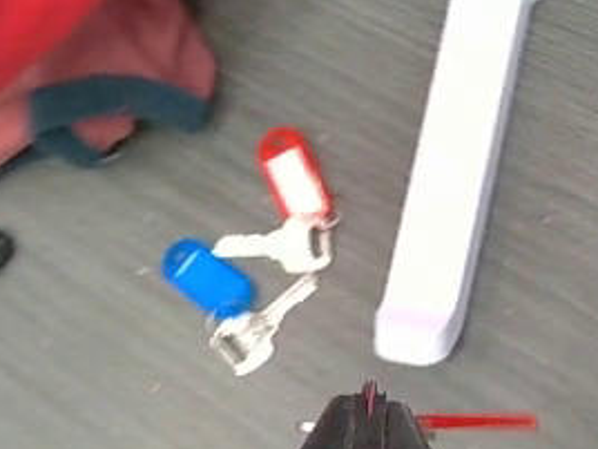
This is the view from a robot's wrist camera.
I want the one farther from the camera, the surface at x=197, y=217 or the thin red-tagged key located at x=471, y=421. Reply in plain English.
I think the surface at x=197, y=217.
what is distance of the surface at x=5, y=164 to the camera
Reply in plain English.
I'd estimate 438mm.
The surface at x=313, y=30 is how far from the camera? Reply in plain English.
Its depth is about 407mm.
Depth-wise, the surface at x=166, y=412 or the surface at x=56, y=5: which comes first? Reply in plain English.
The surface at x=56, y=5 is nearer the lens.
camera to the surface at x=322, y=354 distance pls
Reply in plain English.
Estimated at 363mm.
How far are the surface at x=313, y=30 and the thin red-tagged key located at x=471, y=421 from each other? Reply in plain English.
That's roughly 189mm.
How far is the surface at x=114, y=88 from me, looking through this camera? Reply in plain English.
Close to 367mm.
